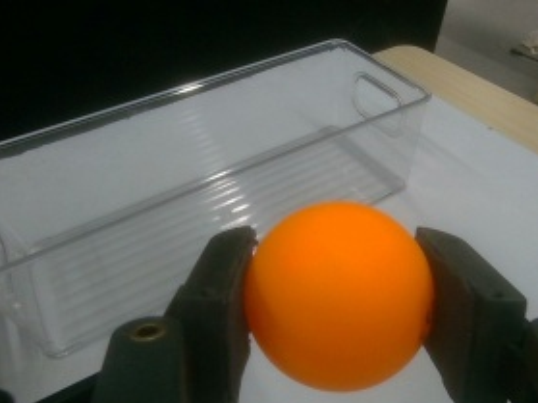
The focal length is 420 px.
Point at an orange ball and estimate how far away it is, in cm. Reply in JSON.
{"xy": [338, 292], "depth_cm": 7.2}
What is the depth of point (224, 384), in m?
0.070
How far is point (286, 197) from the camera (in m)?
0.243
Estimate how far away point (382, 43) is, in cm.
141.2
